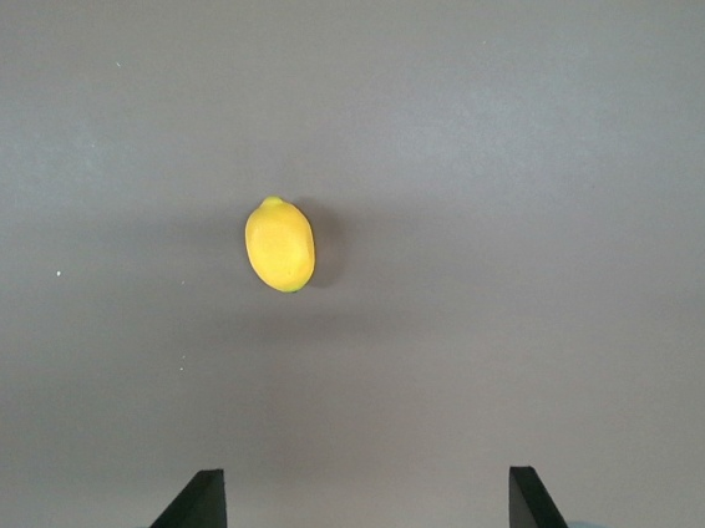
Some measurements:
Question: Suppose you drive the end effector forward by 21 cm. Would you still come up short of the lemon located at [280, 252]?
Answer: yes

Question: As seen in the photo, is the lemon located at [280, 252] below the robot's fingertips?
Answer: no

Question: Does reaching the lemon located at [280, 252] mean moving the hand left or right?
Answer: left

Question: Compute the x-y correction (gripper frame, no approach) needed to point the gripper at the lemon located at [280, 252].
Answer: 9.3 cm left; 7.2 cm up

